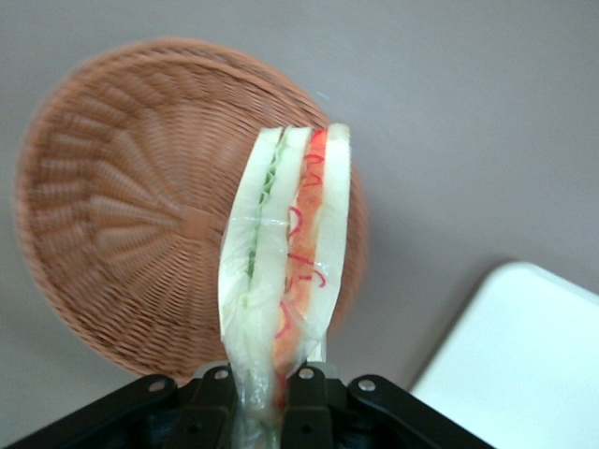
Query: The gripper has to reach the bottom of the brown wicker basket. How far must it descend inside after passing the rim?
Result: 4.9 cm
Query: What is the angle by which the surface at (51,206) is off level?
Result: 57 deg
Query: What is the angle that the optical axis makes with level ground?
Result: 77 deg
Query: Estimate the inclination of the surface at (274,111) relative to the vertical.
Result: 28 deg
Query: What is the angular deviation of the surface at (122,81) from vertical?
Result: 31 deg
